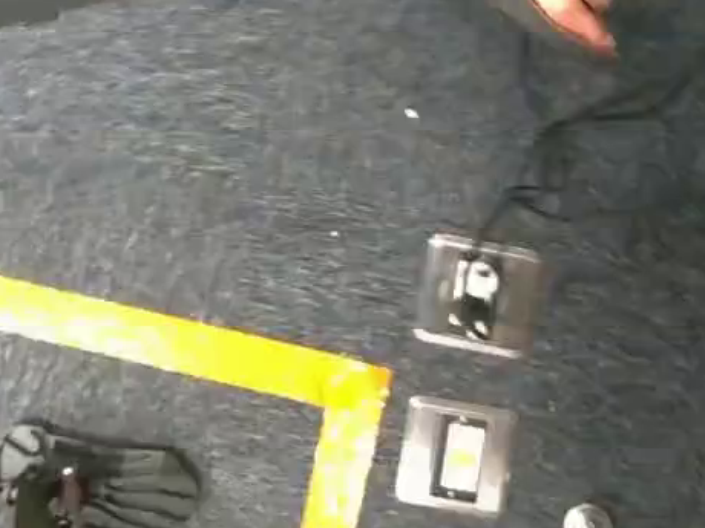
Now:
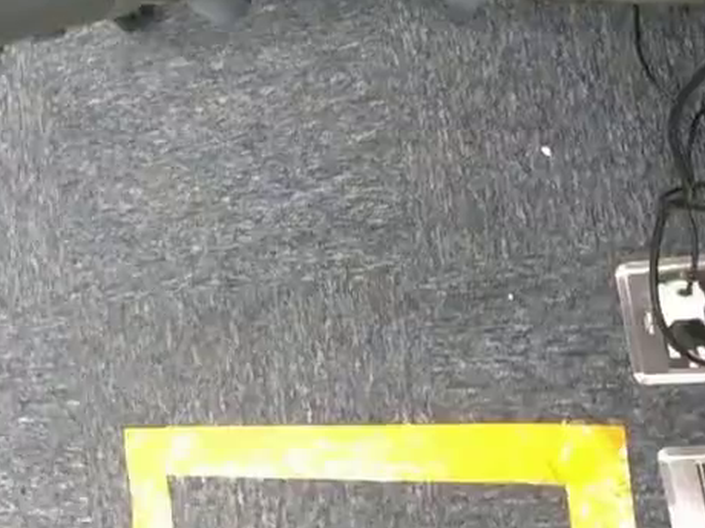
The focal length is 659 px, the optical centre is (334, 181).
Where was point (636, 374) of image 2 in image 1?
[417, 329]
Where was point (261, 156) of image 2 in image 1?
[133, 23]
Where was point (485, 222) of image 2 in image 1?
[333, 160]
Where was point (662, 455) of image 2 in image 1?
[414, 400]
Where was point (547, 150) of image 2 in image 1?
[411, 113]
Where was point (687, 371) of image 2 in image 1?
[458, 337]
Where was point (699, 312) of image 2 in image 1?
[487, 293]
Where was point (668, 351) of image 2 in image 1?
[449, 317]
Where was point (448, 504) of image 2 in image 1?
[215, 401]
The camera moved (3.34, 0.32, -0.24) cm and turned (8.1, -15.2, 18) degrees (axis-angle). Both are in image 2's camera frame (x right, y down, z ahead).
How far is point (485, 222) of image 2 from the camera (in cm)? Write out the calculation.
In image 1: (333, 160)
Lens distortion: small
Without the rotation = (333, 160) rotated by (-8.1, 15.2, -18) degrees = (518, 227)
Parallax in x = 518 - 485 = 33 px
Pixels from centre = 518 - 334 = 184 px
Depth = (focal length × move right - pixels from centre × move ahead) / parallax = (659 × 3.34 - 184 × (-0.24)) / 33 = (2201.06 - (-44.16)) / 33 = 2245.22 / 33 = 68.0 cm
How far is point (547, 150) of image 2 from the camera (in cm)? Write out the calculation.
In image 1: (411, 113)
Lens distortion: small
Without the rotation = (411, 113) rotated by (-8.1, 15.2, -18) degrees = (582, 154)
Parallax in x = 582 - 547 = 35 px
Pixels from centre = 582 - 334 = 248 px
Depth = (focal length × move right - pixels from centre × move ahead) / parallax = (659 × 3.34 - 248 × (-0.24)) / 35 = (2201.06 - (-59.52)) / 35 = 2260.58 / 35 = 64.6 cm
